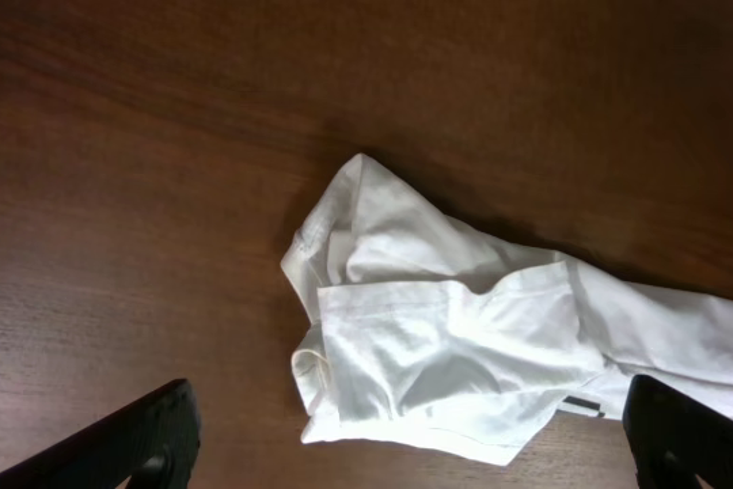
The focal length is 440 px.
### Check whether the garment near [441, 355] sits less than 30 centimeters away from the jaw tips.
yes

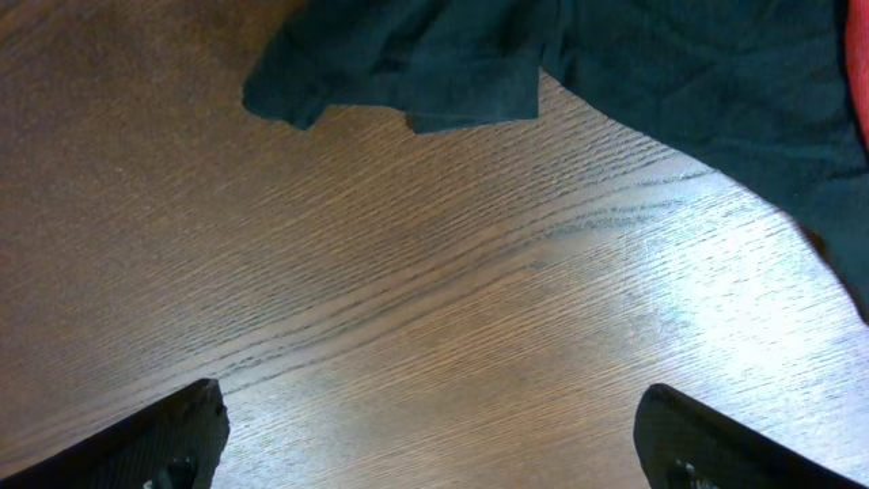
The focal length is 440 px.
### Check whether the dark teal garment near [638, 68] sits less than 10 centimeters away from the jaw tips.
no

